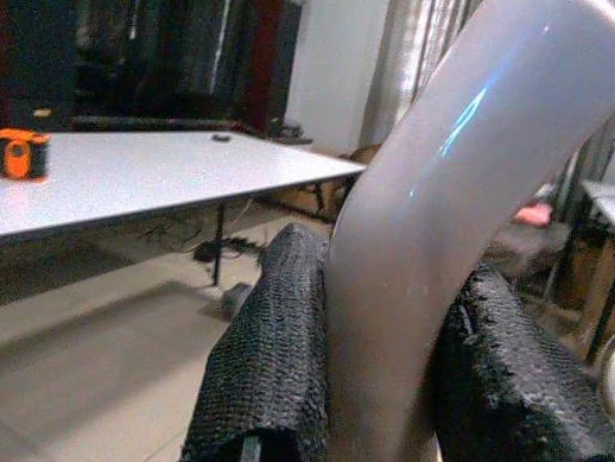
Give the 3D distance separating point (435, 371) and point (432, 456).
1.6 cm
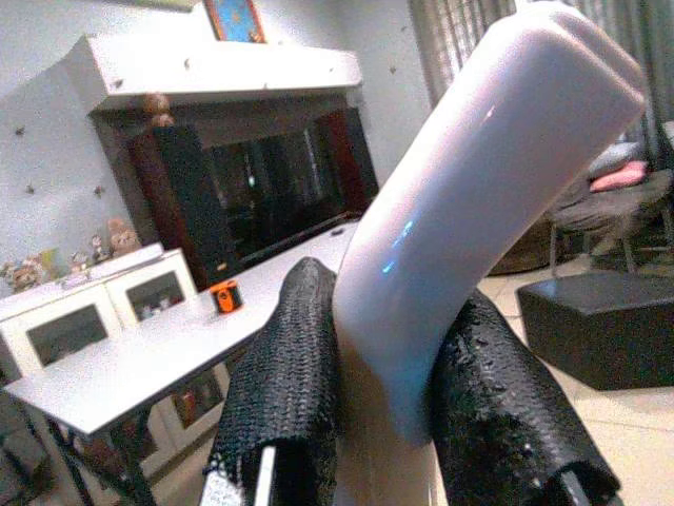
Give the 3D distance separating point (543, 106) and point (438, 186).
1.8 cm
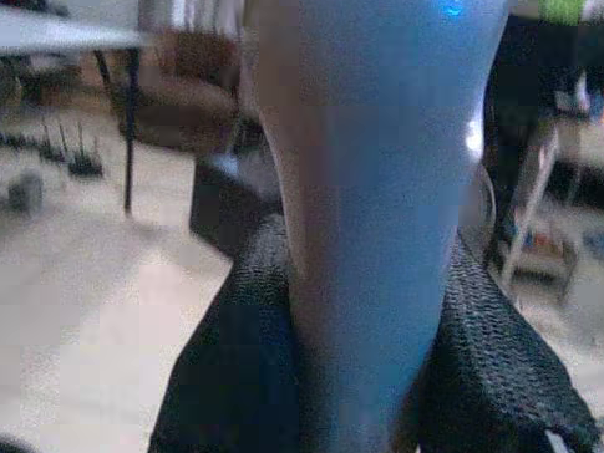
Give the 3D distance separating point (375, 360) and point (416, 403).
1.1 cm
